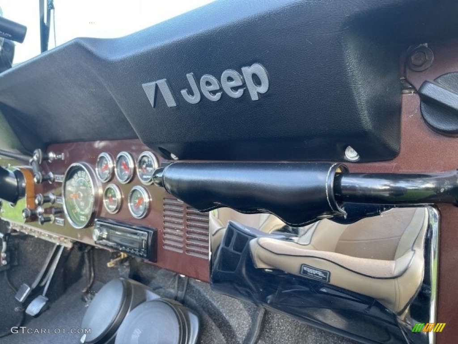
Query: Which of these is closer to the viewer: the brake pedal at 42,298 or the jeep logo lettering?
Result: The jeep logo lettering is closer.
